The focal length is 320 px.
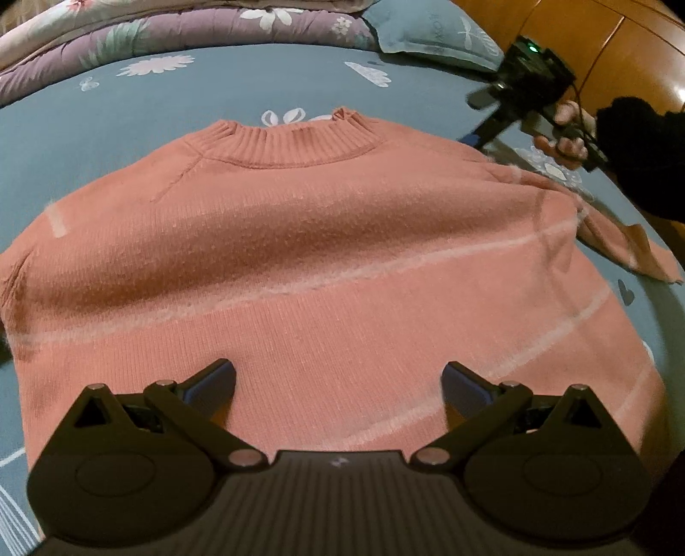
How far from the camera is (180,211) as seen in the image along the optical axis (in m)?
0.156

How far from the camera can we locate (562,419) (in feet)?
0.212

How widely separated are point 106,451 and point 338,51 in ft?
2.538

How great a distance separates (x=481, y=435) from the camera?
6.8 cm

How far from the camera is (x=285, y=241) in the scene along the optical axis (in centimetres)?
17.7

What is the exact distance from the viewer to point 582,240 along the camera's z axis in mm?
306

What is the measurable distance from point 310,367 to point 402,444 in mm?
60

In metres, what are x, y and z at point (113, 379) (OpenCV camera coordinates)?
(-0.115, 0.045, 0.128)

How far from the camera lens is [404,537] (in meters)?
0.040

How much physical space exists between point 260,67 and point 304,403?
20.69 inches

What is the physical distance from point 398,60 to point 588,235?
61.6cm

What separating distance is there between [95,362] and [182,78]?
452 millimetres

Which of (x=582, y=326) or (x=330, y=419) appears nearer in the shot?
(x=330, y=419)

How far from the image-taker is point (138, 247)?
145 mm

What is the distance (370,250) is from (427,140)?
20.8 cm

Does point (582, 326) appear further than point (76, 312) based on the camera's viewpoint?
Yes

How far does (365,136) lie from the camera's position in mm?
306

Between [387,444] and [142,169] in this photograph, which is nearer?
[387,444]

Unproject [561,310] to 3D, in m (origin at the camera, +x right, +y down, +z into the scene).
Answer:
(0.181, 0.017, 0.217)

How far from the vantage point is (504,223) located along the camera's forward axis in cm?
24.8

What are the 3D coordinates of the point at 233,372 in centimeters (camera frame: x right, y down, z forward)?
(-4.9, 3.8, 13.8)

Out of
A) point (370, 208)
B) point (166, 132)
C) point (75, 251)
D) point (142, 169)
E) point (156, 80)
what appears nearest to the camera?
point (75, 251)

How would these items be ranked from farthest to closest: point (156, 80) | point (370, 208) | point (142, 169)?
point (156, 80) > point (142, 169) > point (370, 208)
